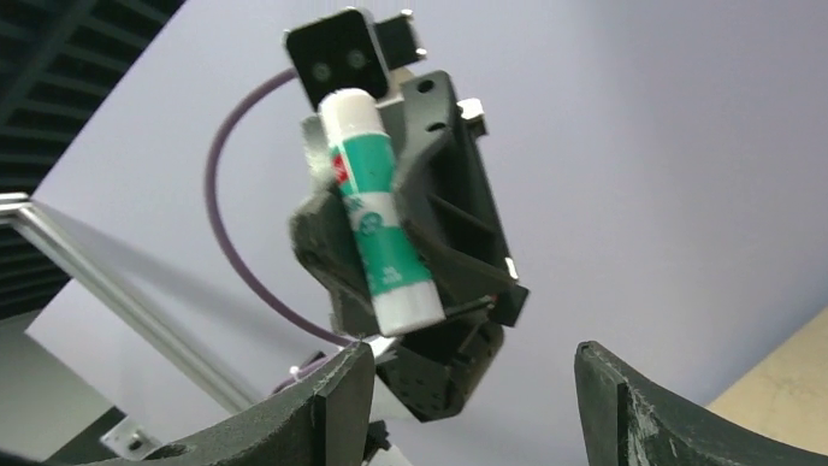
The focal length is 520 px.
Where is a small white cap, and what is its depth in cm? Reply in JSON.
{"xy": [408, 307], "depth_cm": 15.2}
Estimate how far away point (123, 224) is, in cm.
78.0
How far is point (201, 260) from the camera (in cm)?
78.8
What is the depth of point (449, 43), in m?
0.697
